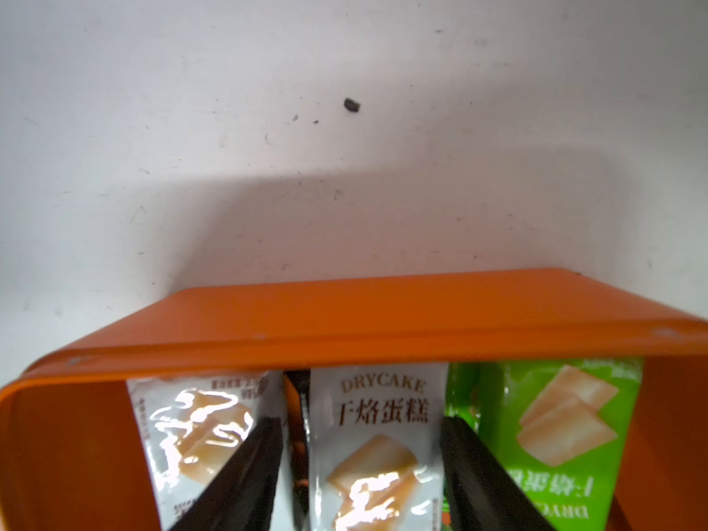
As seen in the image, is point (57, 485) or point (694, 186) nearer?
point (57, 485)

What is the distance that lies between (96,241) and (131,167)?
0.032m

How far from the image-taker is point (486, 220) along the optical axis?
11.2 centimetres

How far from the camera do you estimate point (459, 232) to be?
113 millimetres

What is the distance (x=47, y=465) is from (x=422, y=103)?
0.149 m

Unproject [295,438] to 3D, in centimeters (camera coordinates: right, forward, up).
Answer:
(-2.0, 10.5, -5.7)

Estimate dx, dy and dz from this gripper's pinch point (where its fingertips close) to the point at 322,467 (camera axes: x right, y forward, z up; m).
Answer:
(-0.012, 0.001, -0.011)

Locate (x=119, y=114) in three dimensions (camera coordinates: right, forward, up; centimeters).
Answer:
(-8.5, 10.9, 5.1)

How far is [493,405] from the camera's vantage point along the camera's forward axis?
0.317ft

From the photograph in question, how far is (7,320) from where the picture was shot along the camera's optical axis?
0.126 meters

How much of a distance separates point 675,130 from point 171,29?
180mm

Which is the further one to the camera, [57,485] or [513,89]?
[513,89]

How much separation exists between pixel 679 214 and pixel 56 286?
0.798 ft

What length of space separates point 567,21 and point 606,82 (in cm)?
2.4

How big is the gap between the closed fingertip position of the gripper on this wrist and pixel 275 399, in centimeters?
2.9

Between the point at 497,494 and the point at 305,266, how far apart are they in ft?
0.284

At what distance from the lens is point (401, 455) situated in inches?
3.81

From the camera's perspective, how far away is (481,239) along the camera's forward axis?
0.113 meters

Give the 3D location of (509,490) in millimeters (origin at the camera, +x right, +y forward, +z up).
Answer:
(34, 65, -46)

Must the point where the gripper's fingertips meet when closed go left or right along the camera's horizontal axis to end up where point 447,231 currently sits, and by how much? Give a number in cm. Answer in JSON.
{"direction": "right", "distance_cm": 3.4}

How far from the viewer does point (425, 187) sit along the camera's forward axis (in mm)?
110

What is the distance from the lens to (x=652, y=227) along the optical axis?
11.0cm

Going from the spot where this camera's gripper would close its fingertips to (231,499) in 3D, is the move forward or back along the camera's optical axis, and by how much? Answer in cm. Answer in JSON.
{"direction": "back", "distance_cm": 3.2}

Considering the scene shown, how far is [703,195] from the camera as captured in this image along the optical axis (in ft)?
0.350
